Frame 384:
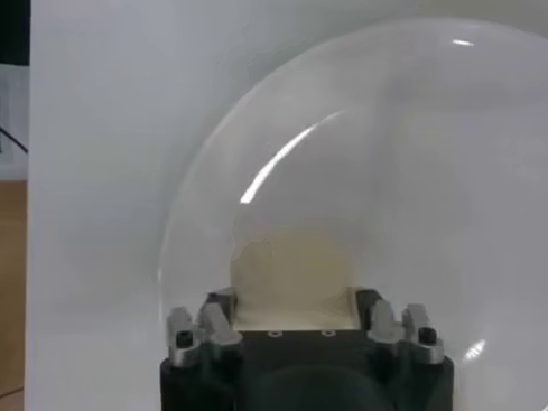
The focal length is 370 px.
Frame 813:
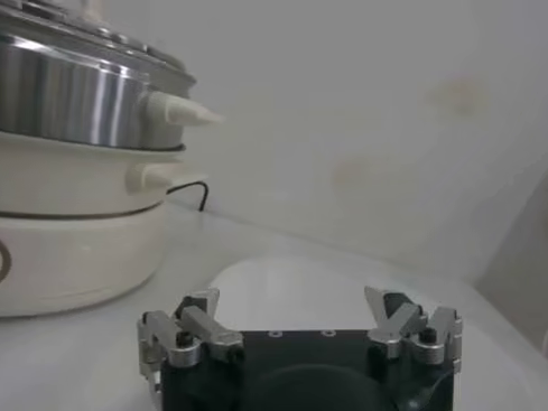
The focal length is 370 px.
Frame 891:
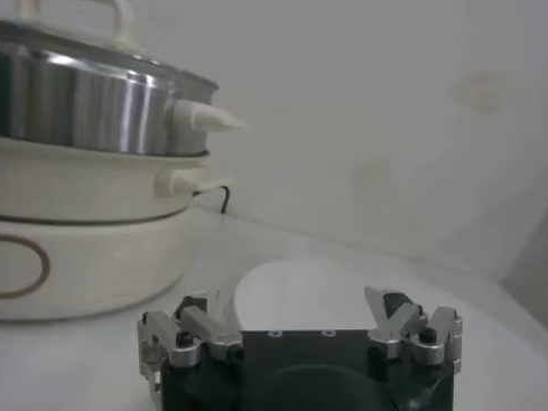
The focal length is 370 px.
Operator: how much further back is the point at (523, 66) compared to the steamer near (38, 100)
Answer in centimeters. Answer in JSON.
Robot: {"estimate_cm": 35.2}
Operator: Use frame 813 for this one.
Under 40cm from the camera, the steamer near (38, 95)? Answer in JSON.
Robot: {"estimate": true}
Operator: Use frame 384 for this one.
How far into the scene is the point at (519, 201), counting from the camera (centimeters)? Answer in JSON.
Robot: {"estimate_cm": 24.1}
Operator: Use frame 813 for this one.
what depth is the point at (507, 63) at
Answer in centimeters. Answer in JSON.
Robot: {"estimate_cm": 60.9}
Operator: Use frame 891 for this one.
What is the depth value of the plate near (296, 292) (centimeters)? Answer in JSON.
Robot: {"estimate_cm": 43.8}
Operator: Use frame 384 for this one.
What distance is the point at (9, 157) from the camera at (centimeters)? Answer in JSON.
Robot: {"estimate_cm": 72.4}
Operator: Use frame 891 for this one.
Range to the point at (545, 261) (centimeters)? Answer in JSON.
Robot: {"estimate_cm": 65.3}
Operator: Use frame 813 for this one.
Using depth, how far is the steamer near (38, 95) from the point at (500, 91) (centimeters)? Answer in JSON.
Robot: {"estimate_cm": 66.3}
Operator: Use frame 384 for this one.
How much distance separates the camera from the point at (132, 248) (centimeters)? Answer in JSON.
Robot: {"estimate_cm": 23.3}
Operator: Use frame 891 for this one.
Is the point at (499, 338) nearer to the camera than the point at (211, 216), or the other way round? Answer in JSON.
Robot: {"estimate": "point at (499, 338)"}
